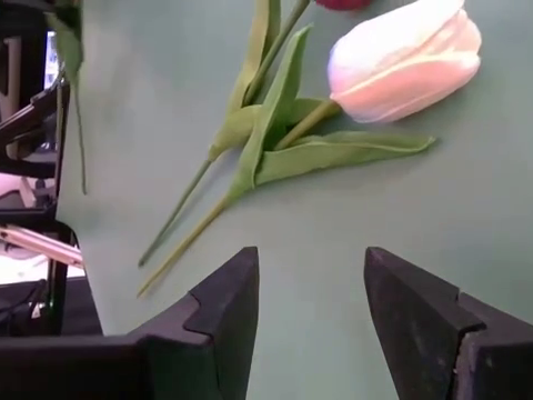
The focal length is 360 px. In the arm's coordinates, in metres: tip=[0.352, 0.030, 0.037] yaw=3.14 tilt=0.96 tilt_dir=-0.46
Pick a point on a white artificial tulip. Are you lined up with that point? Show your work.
White artificial tulip: pixel (402, 59)
Going straight down, the gripper lands at: (402, 250)
Gap right in the image ≈ 0.018 m
Gap up in the image ≈ 0.059 m
Image right, in the arm's axes = (cos(yaw), sin(yaw)) = (cos(3.14), sin(3.14)) = (-1.000, 0.002)
Image up, in the arm's axes = (-sin(yaw), cos(yaw)) = (-0.002, -1.000)
Move = gap right × image right + gap up × image up = 0.018 × (-1.000, 0.002) + 0.059 × (-0.002, -1.000) = (-0.018, -0.059) m
New position = tip + move = (0.352, 0.030) + (-0.018, -0.059) = (0.334, -0.029) m
Distance to move = √((-0.018)² + (-0.059)²) = 0.062 m
Lined up (within 0.02 m)? 0.062 ≥ 0.02, so no
